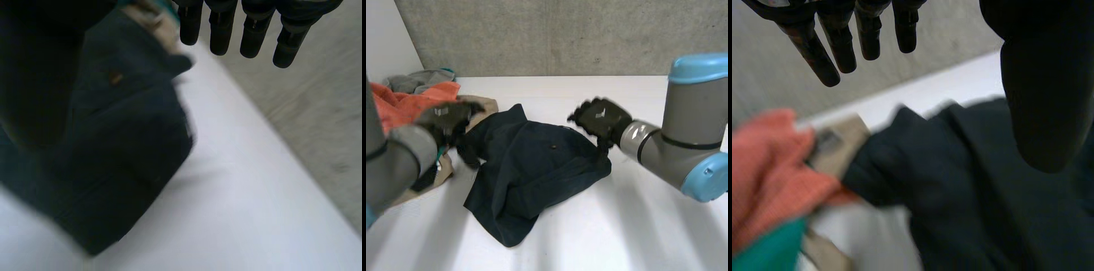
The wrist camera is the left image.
How far do you reckon the spot at pixel x=204, y=25 is from the spot at pixel x=245, y=106? Answer in millimetres.
Roughly 359 millimeters.
What is the distance between the camera and the spot at pixel x=234, y=260? Answer in millimetres.
Roughly 350 millimeters.
Could you figure out which of the spot at pixel x=276, y=90 and the spot at pixel x=204, y=25 is farther away?
The spot at pixel x=204, y=25.
Which would the camera see as farther away: the spot at pixel x=213, y=103 or the spot at pixel x=255, y=218?
The spot at pixel x=213, y=103.
Which is farther from the spot the photo was taken from, the spot at pixel x=213, y=163 or the spot at pixel x=245, y=106?
The spot at pixel x=245, y=106.
Say how far the spot at pixel x=255, y=218 is from the spot at pixel x=213, y=163. Answer in millimetres.
Roughly 127 millimeters.
I'd like to know the distance between the spot at pixel x=213, y=103 and the spot at pixel x=234, y=260. Answer in millimetres.
Roughly 356 millimeters.
